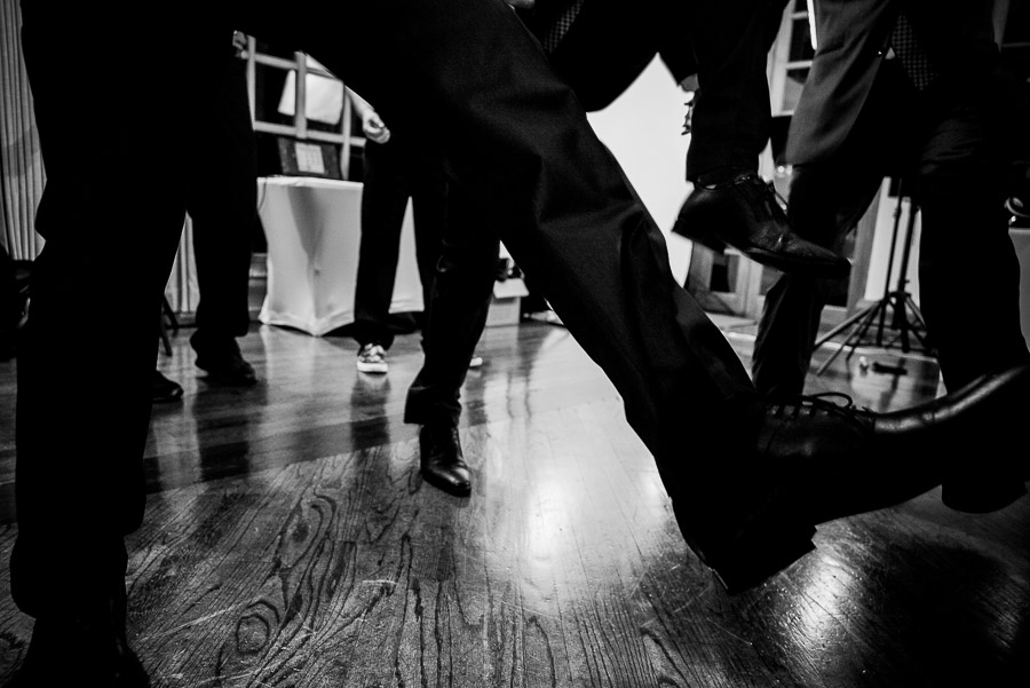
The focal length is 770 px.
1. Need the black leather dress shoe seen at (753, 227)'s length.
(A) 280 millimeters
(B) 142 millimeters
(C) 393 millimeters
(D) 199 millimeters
A
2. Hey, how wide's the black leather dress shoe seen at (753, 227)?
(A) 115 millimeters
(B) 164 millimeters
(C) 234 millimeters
A
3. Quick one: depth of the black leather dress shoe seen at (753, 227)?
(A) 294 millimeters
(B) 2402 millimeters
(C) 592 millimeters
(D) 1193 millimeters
D
